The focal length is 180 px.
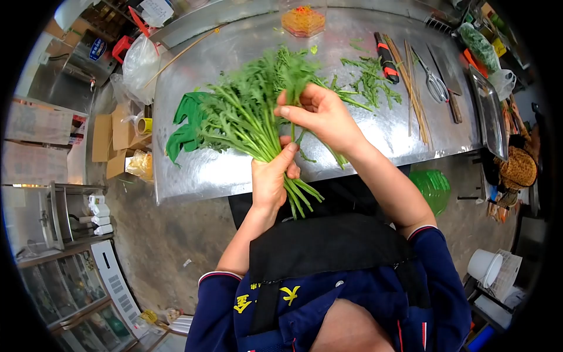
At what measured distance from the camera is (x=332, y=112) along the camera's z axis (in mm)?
197

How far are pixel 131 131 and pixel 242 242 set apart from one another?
135.8 centimetres

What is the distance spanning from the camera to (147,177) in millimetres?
697

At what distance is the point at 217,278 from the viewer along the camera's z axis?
0.26 m

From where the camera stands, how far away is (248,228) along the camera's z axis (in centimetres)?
29.1

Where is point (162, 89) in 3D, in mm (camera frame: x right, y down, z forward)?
(-394, -300, 479)

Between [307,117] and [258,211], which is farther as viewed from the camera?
[258,211]

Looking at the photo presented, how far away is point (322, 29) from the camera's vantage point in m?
0.41

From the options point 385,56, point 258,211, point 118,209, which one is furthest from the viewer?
point 118,209

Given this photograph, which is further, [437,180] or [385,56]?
[437,180]

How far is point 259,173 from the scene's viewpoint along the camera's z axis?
27.4 cm

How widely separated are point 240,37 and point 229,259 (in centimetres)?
61.7

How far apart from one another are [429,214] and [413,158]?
0.22 m

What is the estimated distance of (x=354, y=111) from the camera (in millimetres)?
399

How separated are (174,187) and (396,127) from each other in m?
0.62

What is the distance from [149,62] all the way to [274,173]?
691 millimetres

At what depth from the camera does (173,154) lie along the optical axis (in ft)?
1.48

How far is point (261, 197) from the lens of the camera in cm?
26.8

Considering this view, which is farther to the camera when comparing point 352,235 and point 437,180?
point 437,180

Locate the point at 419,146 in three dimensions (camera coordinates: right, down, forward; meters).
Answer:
(0.387, -0.082, 0.374)

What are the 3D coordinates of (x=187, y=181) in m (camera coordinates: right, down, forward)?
(-0.240, 0.011, 0.446)

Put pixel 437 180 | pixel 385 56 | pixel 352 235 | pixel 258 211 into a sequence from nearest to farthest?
pixel 352 235
pixel 258 211
pixel 385 56
pixel 437 180

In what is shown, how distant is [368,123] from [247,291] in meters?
0.43
